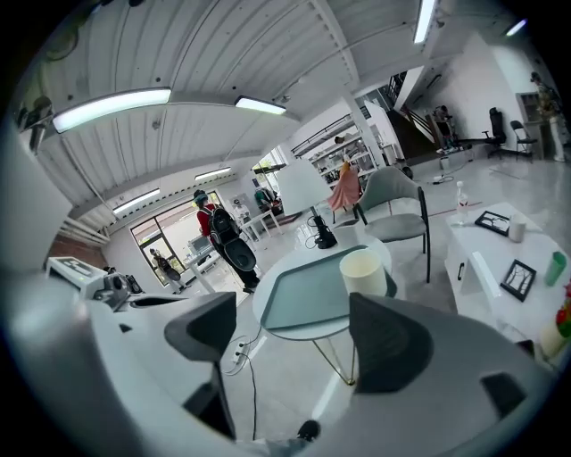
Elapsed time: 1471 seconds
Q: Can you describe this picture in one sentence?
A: A wide-angle view from a gripper shows a large white workshop-like room with a small round table in front, furniture around it and a few people in the background.
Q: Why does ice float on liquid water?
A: Ice is less dense than liquid water because water expands when it freezes.
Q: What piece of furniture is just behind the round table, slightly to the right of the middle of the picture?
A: A grey chair
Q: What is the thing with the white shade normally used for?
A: It is a lamp, used to give light.
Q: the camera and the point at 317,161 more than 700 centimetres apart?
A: no
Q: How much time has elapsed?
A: 1471 seconds
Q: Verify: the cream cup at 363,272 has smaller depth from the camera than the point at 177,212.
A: yes
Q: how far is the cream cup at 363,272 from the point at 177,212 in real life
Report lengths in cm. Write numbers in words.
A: five hundred fifty-one centimetres
